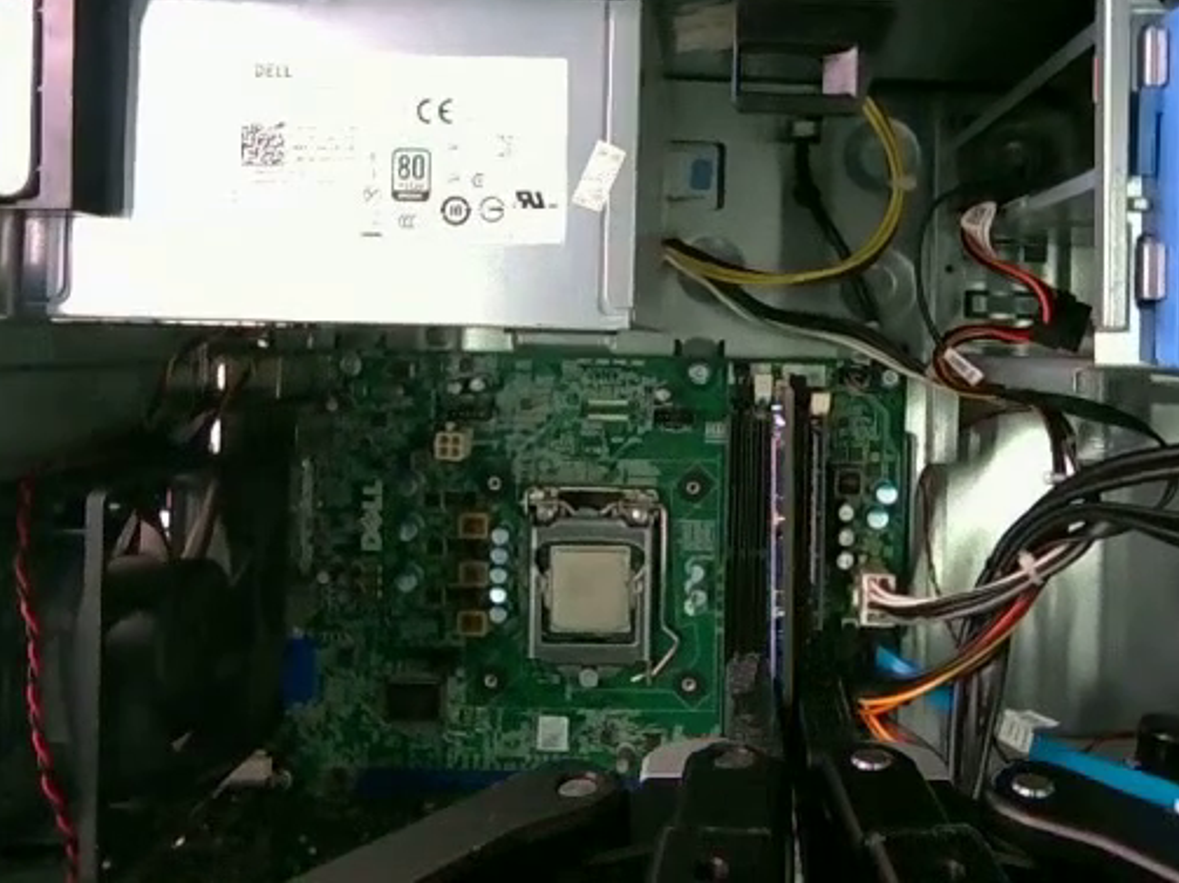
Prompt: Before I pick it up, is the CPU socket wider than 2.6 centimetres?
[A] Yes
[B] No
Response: A

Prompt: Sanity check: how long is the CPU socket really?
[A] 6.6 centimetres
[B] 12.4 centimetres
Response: A

